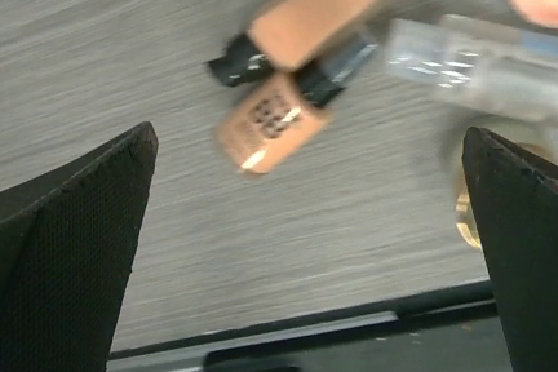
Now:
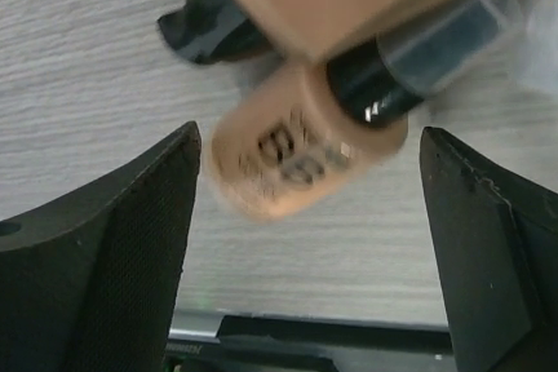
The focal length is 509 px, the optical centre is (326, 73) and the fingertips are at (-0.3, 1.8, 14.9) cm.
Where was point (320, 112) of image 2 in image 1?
[290, 95]
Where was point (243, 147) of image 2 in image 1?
[239, 118]
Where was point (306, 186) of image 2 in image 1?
[276, 135]
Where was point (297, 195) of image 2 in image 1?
[269, 142]
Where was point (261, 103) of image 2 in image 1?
[255, 95]
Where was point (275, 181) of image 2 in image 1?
[257, 133]
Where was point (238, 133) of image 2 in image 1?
[237, 113]
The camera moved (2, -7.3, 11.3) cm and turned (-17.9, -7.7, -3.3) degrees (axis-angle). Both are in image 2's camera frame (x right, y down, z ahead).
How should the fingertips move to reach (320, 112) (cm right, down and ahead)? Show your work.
Match in image 1: (290, 95)
Lens distortion: small
Without the rotation = (290, 95) rotated by (17.9, 7.7, 3.3) degrees = (362, -68)
Parallax in y = -68 - 112 = -180 px
Pixels from centre = -68 - 73 = -141 px
Depth = (focal length * move down - pixels from centre * move ahead) / parallax = (509 * (-7.3) - (-141) * 11.3) / (-180) = (-3715.7 - (-1593.3)) / (-180) = -2122.4 / (-180) = 11.8 cm
Right of the camera = (x - centre x) * depth / focal length = (320 - 326) * 11.8 / 509 = -0.1 cm
Down from the camera = (y - centre y) * depth / focal length = (112 - 73) * 11.8 / 509 = 0.9 cm
Offset = (right, down, depth) - fingertips = (-0.1, 0.9, 11.8) - (-0.3, 1.8, 14.9) = (0.2, -0.9, -3.1) cm
Would the fingertips close on that exact spot? no
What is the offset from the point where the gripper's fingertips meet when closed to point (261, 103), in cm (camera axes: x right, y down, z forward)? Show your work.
Match in image 1: (255, 95)
Lens distortion: small
Without the rotation = (255, 95) rotated by (17.9, 7.7, 3.3) degrees = (327, -69)
Parallax in y = -69 - 103 = -172 px
Pixels from centre = -69 - 73 = -142 px
Depth = (focal length * move down - pixels from centre * move ahead) / parallax = (509 * (-7.3) - (-142) * 11.3) / (-172) = (-3715.7 - (-1604.6)) / (-172) = -2111.1 / (-172) = 12.3 cm
Right of the camera = (x - centre x) * depth / focal length = (261 - 326) * 12.3 / 509 = -1.6 cm
Down from the camera = (y - centre y) * depth / focal length = (103 - 73) * 12.3 / 509 = 0.7 cm
Offset = (right, down, depth) - fingertips = (-1.6, 0.7, 12.3) - (-0.3, 1.8, 14.9) = (-1.3, -1.1, -2.6) cm
Would the fingertips close on that exact spot? no
